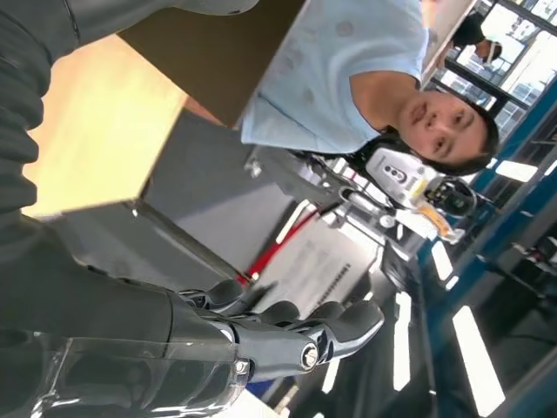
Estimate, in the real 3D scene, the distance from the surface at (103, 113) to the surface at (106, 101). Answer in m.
0.018 m.

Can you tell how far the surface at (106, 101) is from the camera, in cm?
52.2 cm.

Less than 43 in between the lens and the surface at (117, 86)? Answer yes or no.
Yes.

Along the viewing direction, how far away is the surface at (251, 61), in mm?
316 mm.

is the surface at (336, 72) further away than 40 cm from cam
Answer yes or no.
Yes.

